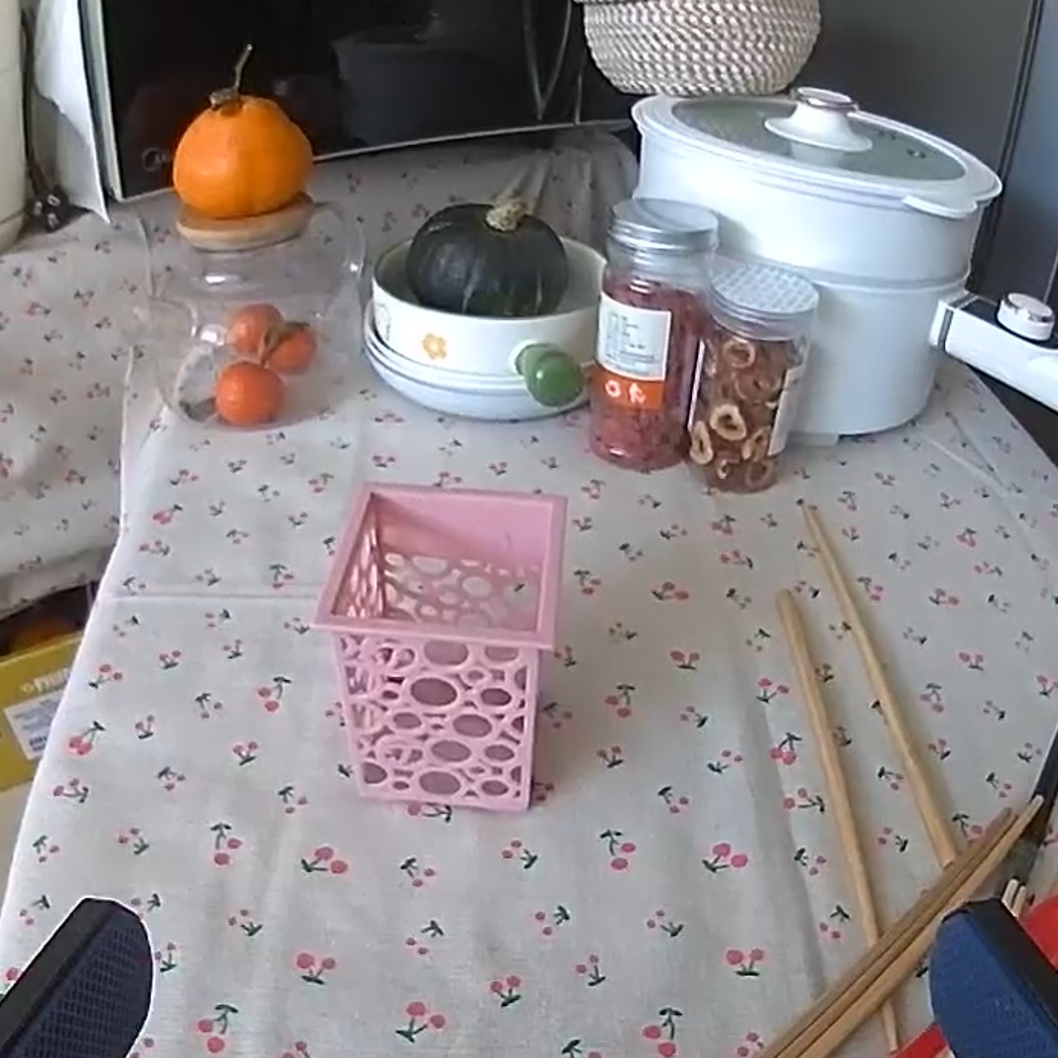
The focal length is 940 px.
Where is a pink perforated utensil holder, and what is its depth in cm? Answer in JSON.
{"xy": [442, 584], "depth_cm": 36.8}
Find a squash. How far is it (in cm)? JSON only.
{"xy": [240, 151], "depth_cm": 44.9}
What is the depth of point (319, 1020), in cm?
29.2
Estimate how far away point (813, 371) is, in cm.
52.1
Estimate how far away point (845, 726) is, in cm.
40.6
